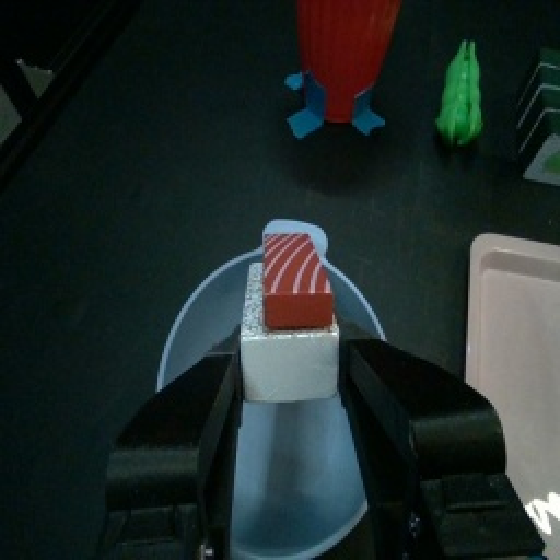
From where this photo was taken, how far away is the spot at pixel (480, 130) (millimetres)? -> ~308 millimetres.
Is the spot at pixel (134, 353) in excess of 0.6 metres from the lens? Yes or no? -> No.
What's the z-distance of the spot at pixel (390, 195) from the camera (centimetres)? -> ~30.6 centimetres.
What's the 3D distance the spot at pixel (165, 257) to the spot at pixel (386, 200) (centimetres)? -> ~19.5 centimetres.
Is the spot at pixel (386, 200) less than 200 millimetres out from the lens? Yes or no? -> No.
